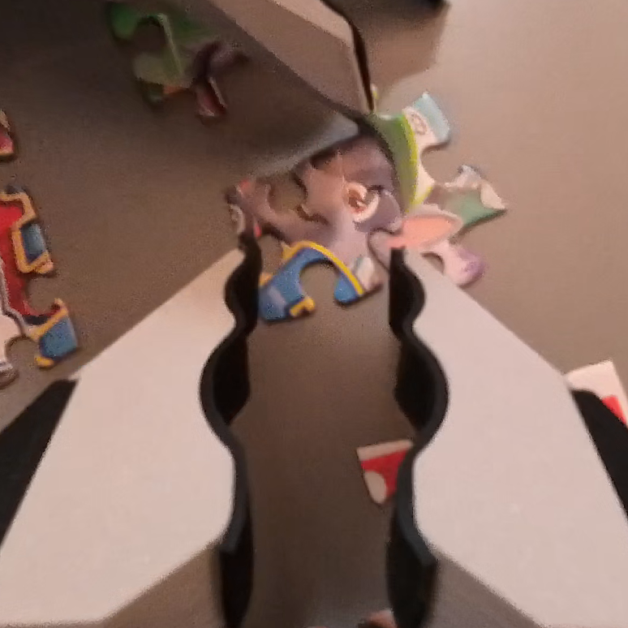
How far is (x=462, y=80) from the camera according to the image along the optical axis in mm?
174

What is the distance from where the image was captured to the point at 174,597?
0.067 m

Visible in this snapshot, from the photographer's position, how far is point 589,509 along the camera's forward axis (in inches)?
2.94

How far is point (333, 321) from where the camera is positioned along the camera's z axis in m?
0.171

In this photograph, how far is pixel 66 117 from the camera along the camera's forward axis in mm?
191

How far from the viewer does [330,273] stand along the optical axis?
17.3cm

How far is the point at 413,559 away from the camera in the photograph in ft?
0.236
